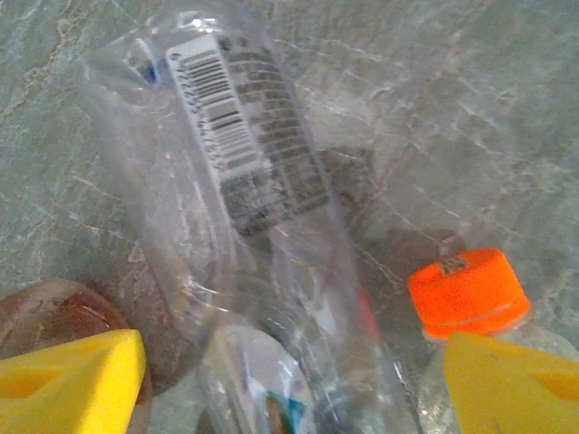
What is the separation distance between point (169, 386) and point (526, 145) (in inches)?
6.42

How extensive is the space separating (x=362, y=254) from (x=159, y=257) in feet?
0.253

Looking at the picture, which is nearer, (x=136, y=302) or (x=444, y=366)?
(x=444, y=366)

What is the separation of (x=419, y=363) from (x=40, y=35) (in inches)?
7.48

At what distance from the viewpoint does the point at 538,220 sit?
0.400ft

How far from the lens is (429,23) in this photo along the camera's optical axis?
119mm

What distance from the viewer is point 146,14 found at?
0.129 m

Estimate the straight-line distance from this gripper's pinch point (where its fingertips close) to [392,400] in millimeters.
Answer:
65

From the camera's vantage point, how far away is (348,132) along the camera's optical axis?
12.6 cm

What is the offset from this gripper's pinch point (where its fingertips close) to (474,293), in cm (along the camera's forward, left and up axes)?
(1.3, -5.5, 1.1)

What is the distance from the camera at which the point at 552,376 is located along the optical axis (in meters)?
0.070

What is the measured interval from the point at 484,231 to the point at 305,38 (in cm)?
9.3

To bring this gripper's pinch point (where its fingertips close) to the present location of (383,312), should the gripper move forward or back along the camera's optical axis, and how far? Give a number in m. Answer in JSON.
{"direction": "forward", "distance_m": 0.038}

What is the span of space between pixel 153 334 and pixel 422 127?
0.130 meters

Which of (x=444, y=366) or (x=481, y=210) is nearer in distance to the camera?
(x=444, y=366)

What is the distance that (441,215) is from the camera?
12.5cm

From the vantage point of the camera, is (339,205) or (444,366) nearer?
(444,366)

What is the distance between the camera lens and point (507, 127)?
12.0 centimetres

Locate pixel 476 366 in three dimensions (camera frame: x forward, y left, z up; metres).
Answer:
(0.078, -0.041, -0.034)

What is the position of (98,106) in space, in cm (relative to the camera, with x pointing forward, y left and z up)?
(13.5, 7.5, 4.1)

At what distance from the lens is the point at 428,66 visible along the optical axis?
0.120 meters

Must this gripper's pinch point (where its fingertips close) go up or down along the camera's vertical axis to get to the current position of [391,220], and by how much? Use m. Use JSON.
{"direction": "up", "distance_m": 0.033}

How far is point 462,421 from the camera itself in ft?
0.278

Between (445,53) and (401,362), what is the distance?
0.112 m

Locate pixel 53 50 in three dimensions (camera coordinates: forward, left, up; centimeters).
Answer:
(13.4, 9.2, 6.3)
